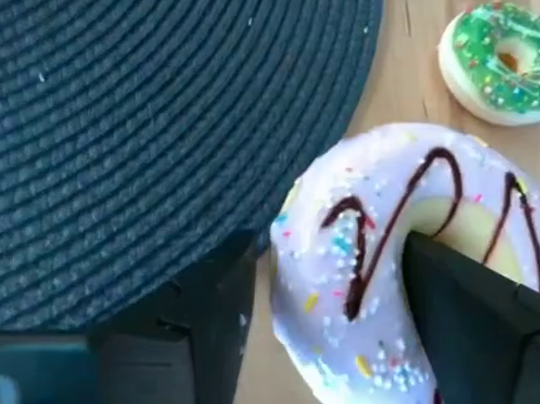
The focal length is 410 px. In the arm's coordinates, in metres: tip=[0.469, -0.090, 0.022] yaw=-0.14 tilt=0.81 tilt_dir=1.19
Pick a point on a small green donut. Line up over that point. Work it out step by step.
Small green donut: at (502, 52)
Spot straight below the gripper: (337, 253)
Gap right in the image ≈ 0.063 m
Gap up in the image ≈ 0.077 m
Image right, in the arm's axes = (cos(yaw), sin(yaw)) = (cos(-0.14), sin(-0.14)) = (0.990, -0.140)
Image up, in the arm's axes = (-sin(yaw), cos(yaw)) = (0.140, 0.990)
Move = gap right × image right + gap up × image up = 0.063 × (0.990, -0.140) + 0.077 × (0.140, 0.990) = (0.073, 0.067) m
Goal = tip + move = (0.469, -0.090) + (0.073, 0.067) = (0.542, -0.023) m
Distance to move = √(0.073² + 0.067²) = 0.099 m
Lined up to begin with (within 0.02 m)? 0.099 ≥ 0.02, so no
